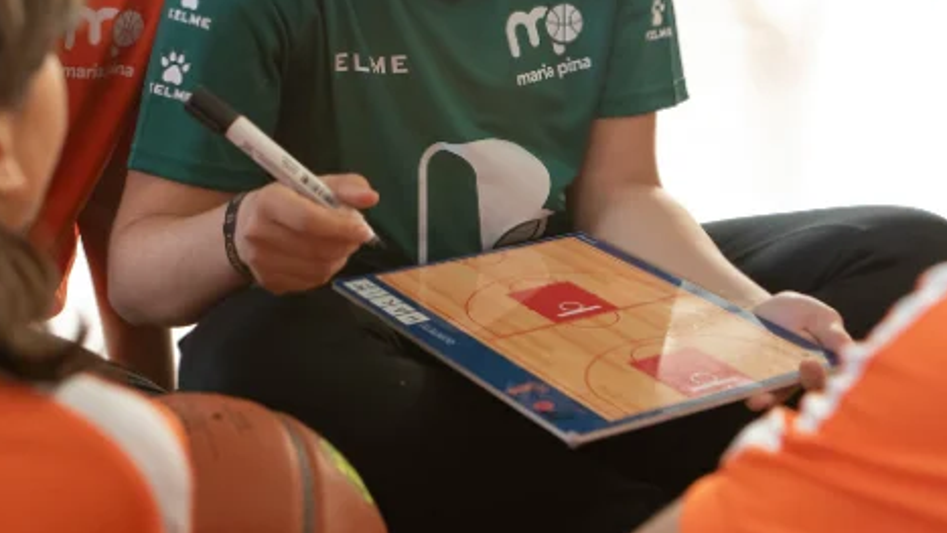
Operator: which one is more distant the orange t-shirt at (114, 51) or the basketball court diagram
Robot: the orange t-shirt
Operator: I want to know how far the green jersey is from the camera. Use m. A rough figure will do.
Robot: 1.8m
